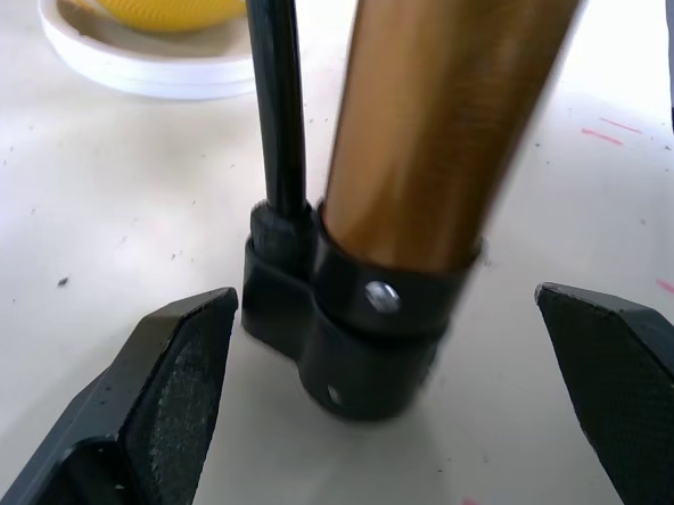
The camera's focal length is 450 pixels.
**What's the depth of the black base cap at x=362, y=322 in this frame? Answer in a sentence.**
I'd estimate 8 centimeters.

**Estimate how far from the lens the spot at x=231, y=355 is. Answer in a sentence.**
It's about 10 centimeters away.

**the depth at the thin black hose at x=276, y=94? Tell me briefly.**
Estimated at 8 centimeters.

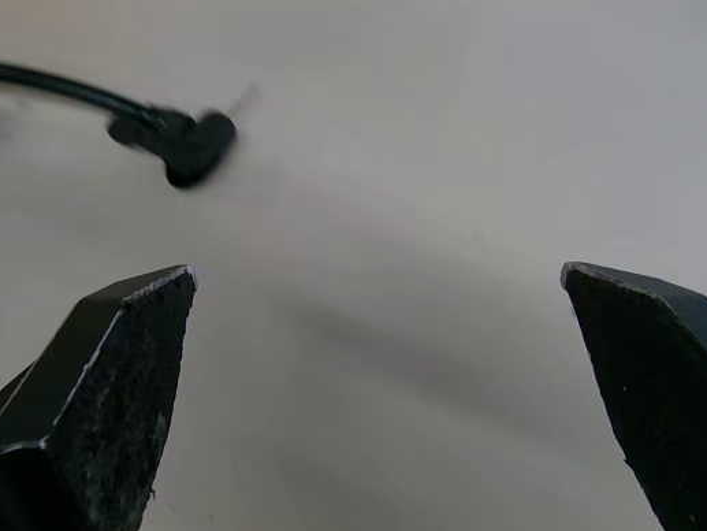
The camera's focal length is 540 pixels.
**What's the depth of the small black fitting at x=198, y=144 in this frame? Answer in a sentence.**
I'd estimate 19 centimeters.

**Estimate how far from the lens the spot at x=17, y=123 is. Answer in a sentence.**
It's about 19 centimeters away.

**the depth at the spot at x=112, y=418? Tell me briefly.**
Estimated at 7 centimeters.

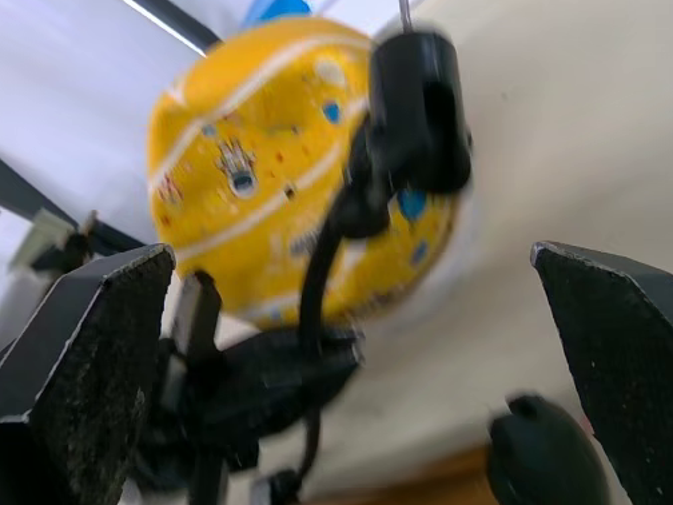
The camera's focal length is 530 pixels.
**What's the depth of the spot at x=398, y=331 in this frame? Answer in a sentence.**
I'd estimate 30 centimeters.

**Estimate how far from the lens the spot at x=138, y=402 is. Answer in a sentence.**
It's about 8 centimeters away.

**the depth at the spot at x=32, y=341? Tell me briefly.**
Estimated at 6 centimeters.

